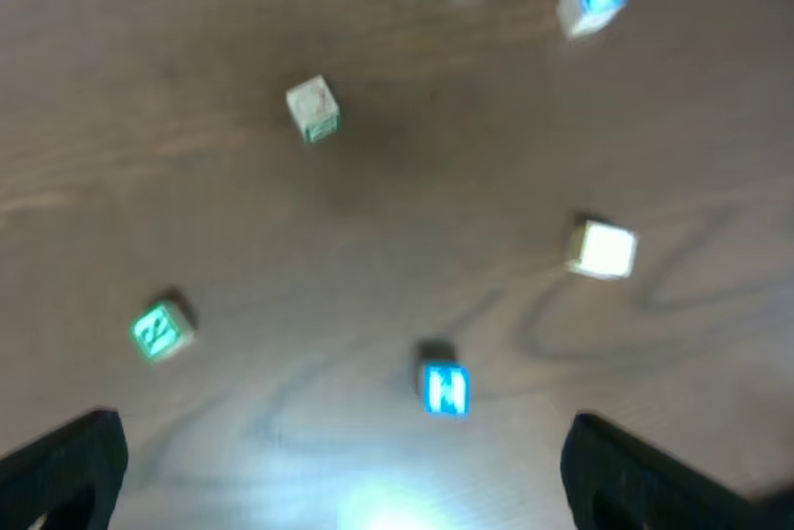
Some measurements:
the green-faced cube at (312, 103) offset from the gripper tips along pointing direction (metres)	0.295
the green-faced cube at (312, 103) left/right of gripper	left
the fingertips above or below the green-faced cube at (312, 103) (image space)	below
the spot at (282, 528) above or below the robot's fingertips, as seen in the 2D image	below
